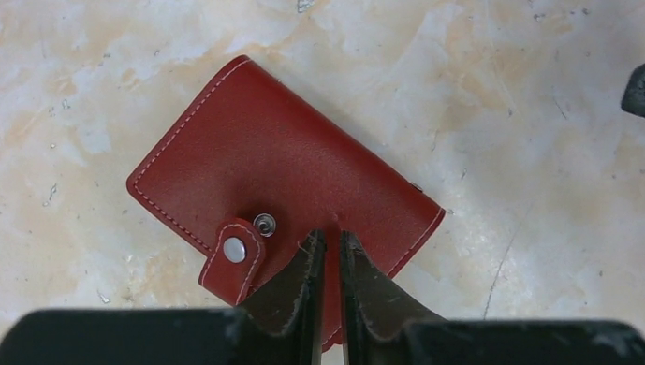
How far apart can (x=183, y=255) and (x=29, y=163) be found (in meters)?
0.080

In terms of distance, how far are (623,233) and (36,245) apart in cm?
26.0

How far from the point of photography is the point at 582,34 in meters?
0.173

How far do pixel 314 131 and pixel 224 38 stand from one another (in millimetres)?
61

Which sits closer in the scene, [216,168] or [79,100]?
[216,168]

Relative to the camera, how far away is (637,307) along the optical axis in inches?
6.78

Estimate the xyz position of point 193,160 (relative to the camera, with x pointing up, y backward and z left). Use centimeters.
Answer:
(0.9, -16.0, 5.1)

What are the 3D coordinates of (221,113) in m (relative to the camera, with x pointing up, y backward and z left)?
(0.027, -0.159, 0.040)

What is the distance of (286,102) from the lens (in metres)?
0.161

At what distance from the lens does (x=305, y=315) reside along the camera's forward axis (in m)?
0.095

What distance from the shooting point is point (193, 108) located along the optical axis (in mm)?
160

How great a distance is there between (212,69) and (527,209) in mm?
150

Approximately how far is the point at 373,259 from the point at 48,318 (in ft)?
0.430

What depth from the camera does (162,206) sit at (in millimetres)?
160

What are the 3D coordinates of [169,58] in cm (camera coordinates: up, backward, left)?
(5.4, -17.9, 6.7)

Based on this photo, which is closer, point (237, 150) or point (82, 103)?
point (237, 150)

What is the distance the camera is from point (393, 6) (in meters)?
0.176

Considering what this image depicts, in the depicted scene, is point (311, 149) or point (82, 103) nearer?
point (311, 149)

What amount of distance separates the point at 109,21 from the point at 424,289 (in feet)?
0.598

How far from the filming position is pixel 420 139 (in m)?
0.175

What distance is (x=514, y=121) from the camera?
174 mm
